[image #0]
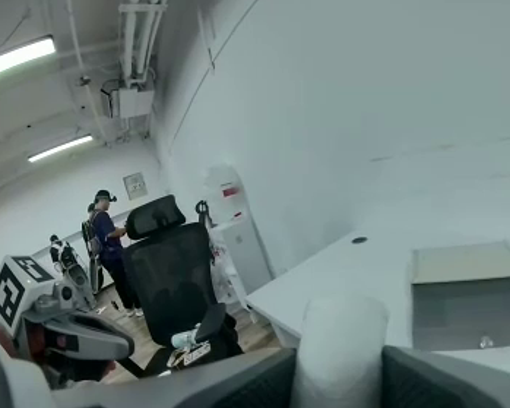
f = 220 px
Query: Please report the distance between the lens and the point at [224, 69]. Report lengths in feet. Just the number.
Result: 5.2
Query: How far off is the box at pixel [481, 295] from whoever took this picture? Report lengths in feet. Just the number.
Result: 0.8
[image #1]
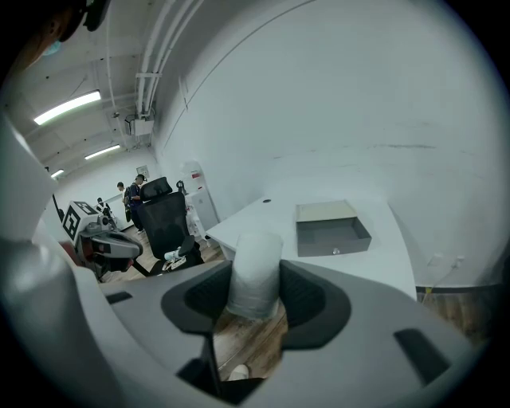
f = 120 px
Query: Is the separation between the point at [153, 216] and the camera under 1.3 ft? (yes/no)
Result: No
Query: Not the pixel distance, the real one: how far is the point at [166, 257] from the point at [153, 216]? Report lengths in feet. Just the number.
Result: 1.3
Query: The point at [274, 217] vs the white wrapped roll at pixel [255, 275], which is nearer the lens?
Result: white wrapped roll at pixel [255, 275]
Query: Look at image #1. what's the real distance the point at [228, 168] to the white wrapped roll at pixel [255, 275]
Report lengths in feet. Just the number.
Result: 4.0
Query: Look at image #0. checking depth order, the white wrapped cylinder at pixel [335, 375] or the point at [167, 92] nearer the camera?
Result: white wrapped cylinder at pixel [335, 375]
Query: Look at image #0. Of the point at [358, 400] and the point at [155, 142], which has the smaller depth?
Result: point at [358, 400]
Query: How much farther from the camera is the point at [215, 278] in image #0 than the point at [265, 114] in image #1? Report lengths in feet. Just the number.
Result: 5.1
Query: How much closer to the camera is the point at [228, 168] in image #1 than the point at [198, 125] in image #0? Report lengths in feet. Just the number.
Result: 3.6
